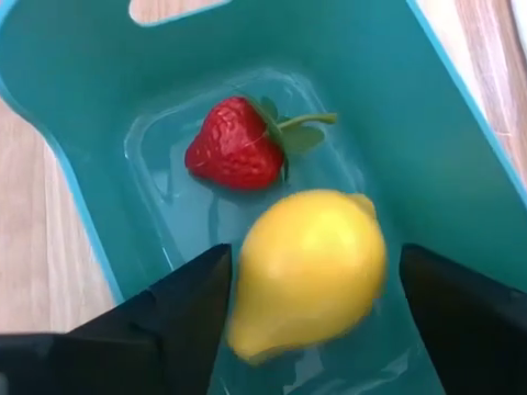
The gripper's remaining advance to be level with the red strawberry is 18 millimetres.
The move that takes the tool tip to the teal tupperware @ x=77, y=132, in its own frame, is 71 millimetres left, 39 millimetres up and 6 millimetres forward.
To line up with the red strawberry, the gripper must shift left.
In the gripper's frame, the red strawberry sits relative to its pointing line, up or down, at 33 millimetres up.
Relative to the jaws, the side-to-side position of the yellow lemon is 4 millimetres left.
